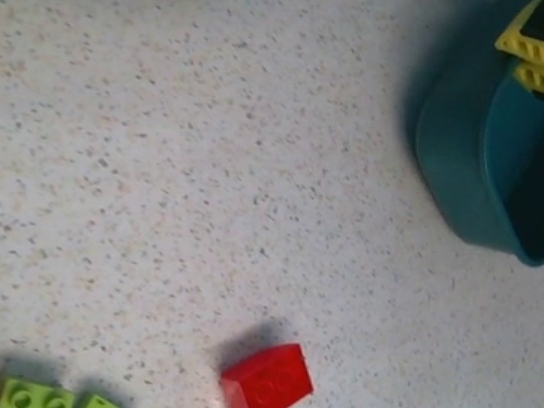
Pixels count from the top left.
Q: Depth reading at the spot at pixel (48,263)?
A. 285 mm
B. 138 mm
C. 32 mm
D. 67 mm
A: A
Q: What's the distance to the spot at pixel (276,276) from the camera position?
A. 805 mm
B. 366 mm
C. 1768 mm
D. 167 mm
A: B
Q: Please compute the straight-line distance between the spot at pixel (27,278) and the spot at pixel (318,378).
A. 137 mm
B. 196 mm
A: B
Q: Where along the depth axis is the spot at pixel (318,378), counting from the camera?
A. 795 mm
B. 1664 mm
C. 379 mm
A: C
